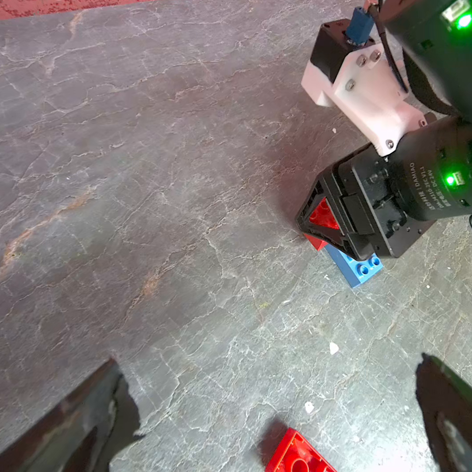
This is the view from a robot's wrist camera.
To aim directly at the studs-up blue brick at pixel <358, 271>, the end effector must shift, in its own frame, down.
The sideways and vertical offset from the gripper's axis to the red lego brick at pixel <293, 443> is 2 cm to the right and 15 cm down.
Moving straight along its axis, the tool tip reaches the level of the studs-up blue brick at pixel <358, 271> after 16 cm.
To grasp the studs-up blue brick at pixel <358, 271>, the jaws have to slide right.
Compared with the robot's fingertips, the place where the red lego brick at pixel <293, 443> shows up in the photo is lower.
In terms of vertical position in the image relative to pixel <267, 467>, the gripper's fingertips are further up.
